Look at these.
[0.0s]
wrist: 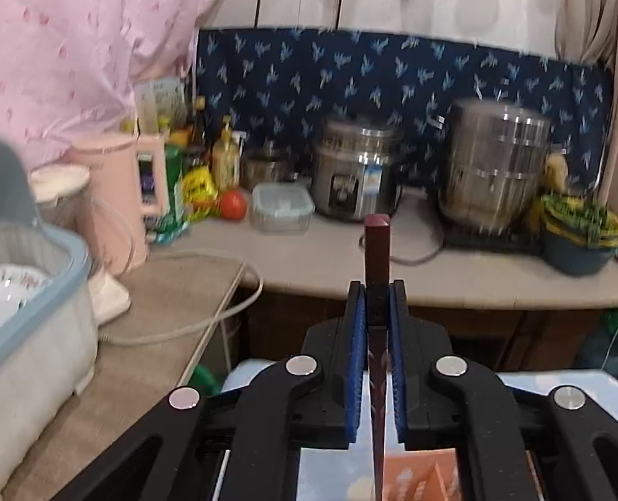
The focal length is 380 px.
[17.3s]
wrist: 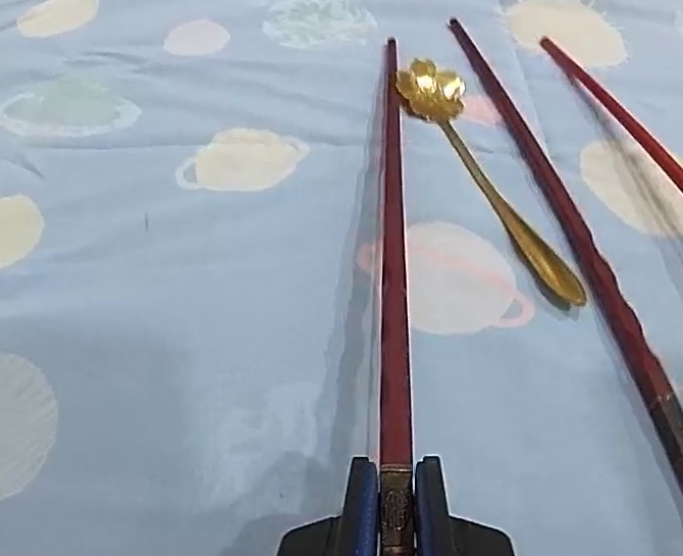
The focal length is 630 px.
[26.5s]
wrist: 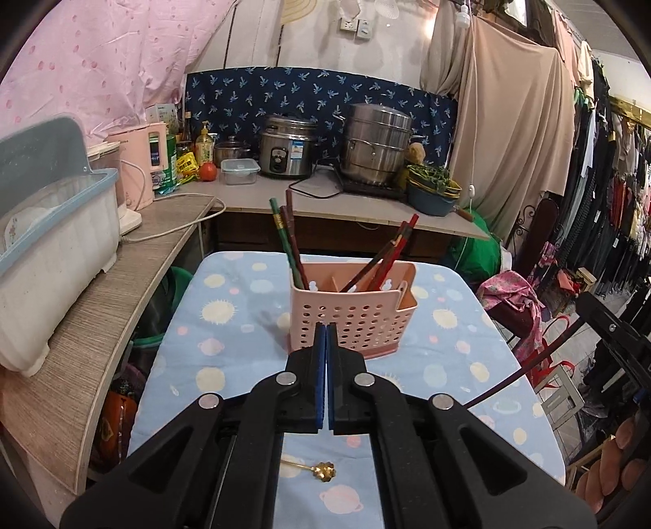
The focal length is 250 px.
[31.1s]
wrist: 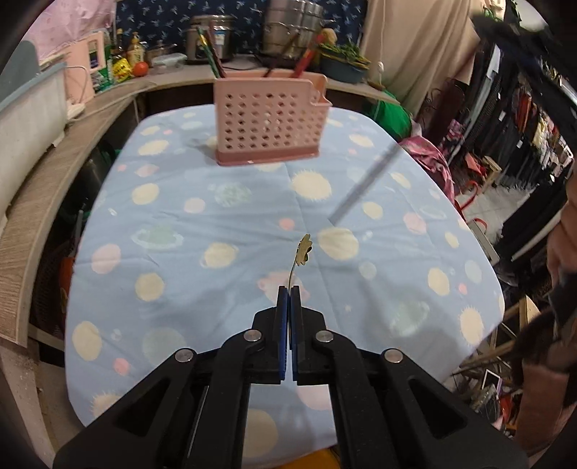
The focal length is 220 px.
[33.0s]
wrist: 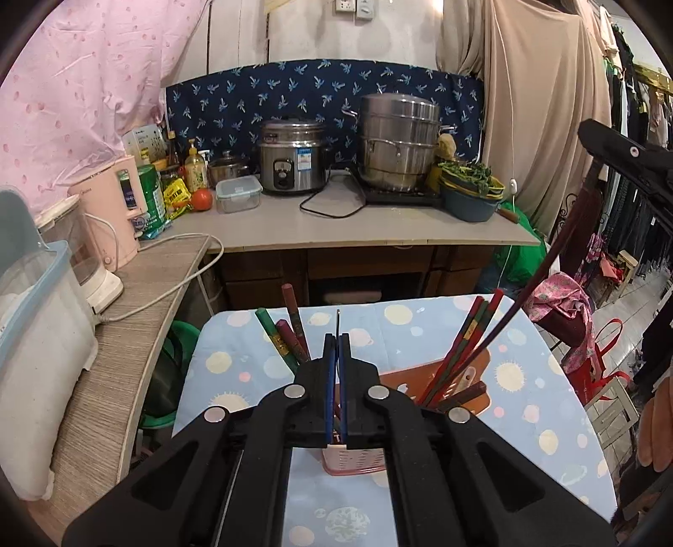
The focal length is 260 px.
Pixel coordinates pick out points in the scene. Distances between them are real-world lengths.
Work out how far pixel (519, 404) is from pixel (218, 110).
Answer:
Best guess: 1328 mm.
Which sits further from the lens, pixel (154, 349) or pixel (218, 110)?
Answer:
That would be pixel (218, 110).
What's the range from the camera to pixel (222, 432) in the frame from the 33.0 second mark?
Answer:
It's 58 mm away.
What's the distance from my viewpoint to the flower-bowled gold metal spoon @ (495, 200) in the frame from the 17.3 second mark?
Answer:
It's roughly 203 mm from the lens.
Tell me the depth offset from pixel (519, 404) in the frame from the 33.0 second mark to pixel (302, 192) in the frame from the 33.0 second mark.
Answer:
Pixel (302, 192) in the frame from the 33.0 second mark sits 565 mm further back.
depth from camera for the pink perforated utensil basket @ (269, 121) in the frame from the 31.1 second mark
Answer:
The pink perforated utensil basket @ (269, 121) in the frame from the 31.1 second mark sits about 304 mm away.
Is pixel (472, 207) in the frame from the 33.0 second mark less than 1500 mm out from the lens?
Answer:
Yes
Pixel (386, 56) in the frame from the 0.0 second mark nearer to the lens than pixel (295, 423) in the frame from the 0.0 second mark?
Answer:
No
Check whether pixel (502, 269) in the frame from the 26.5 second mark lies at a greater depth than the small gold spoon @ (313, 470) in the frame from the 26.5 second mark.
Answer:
Yes
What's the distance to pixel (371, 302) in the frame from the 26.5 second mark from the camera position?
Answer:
Roughly 310 mm from the viewpoint.
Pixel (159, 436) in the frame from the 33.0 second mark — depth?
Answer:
Its depth is about 386 mm.
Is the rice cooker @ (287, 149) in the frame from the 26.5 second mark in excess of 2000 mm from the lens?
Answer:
No
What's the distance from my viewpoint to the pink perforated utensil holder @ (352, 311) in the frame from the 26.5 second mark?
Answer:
I'd estimate 314 mm.
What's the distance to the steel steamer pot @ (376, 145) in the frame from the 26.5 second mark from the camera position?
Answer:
Close to 843 mm.
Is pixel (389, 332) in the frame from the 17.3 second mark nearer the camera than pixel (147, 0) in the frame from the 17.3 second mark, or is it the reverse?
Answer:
Pixel (389, 332) in the frame from the 17.3 second mark is closer.
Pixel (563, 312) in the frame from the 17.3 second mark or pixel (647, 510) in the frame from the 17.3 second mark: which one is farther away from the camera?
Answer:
Pixel (563, 312) in the frame from the 17.3 second mark.
